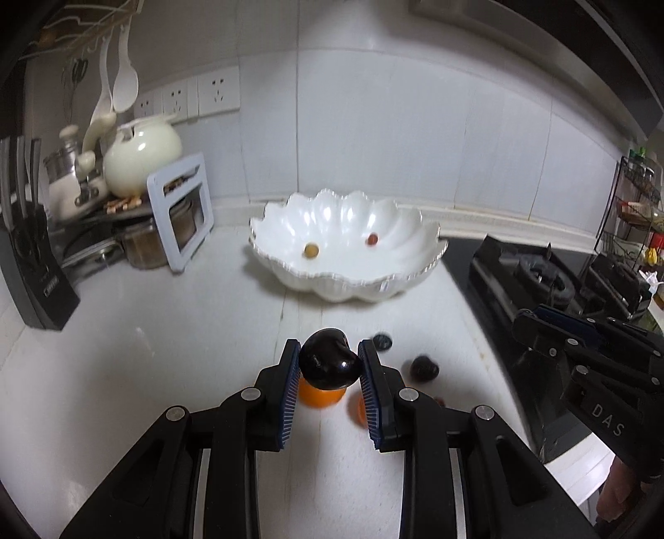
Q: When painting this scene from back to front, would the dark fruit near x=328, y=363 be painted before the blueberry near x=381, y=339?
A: no
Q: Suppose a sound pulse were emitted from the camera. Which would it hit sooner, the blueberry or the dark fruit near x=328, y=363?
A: the dark fruit
